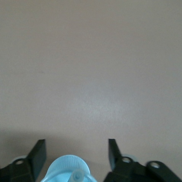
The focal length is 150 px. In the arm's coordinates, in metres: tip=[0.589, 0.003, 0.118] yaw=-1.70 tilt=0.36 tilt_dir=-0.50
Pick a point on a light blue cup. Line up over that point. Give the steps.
Light blue cup: at (68, 170)
Spot straight below the gripper: (72, 137)
Gap right in the image ≈ -0.008 m
Gap up in the image ≈ -0.042 m
Image right, in the arm's axes = (cos(yaw), sin(yaw)) = (cos(-1.70), sin(-1.70)) = (-0.129, -0.992)
Image up, in the arm's axes = (-sin(yaw), cos(yaw)) = (0.992, -0.129)
Move = gap right * image right + gap up * image up = -0.008 * (-0.129, -0.992) + (-0.042) * (0.992, -0.129) = (-0.041, 0.013) m
Target = tip + move = (0.589, 0.003) + (-0.041, 0.013) = (0.548, 0.016) m
Distance to move = sqrt((-0.041)^2 + 0.013^2) = 0.043 m
Lined up before moving (within 0.02 m)? 0.043 >= 0.02, so no
